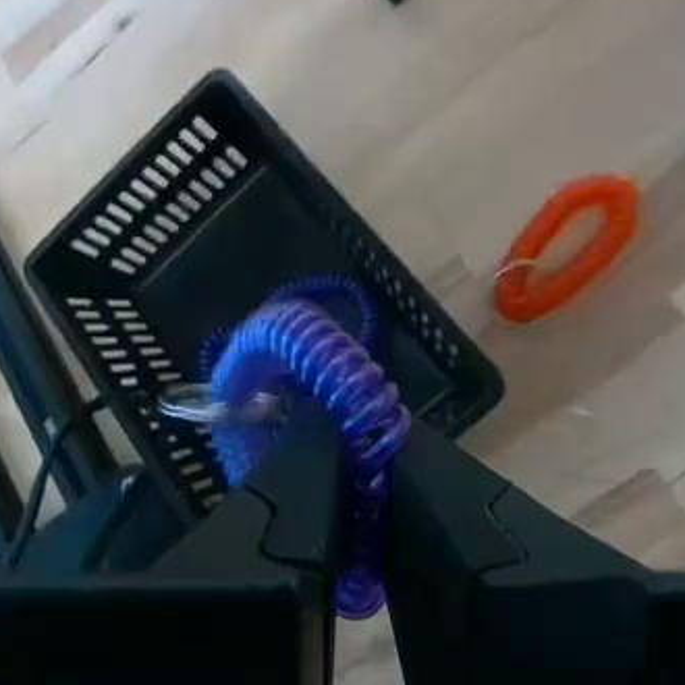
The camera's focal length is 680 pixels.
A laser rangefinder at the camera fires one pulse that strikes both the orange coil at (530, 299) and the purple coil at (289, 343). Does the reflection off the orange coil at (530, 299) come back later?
yes

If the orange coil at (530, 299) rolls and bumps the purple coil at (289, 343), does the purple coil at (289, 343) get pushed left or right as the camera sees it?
left

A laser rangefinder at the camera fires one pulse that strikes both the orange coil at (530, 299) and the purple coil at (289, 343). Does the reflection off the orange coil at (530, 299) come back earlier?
no

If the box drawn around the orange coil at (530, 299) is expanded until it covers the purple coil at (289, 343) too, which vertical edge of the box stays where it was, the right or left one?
right

